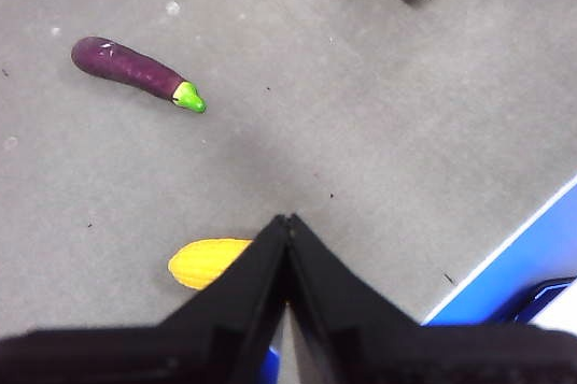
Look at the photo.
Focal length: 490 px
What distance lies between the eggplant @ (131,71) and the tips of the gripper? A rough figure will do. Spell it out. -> forty-two centimetres
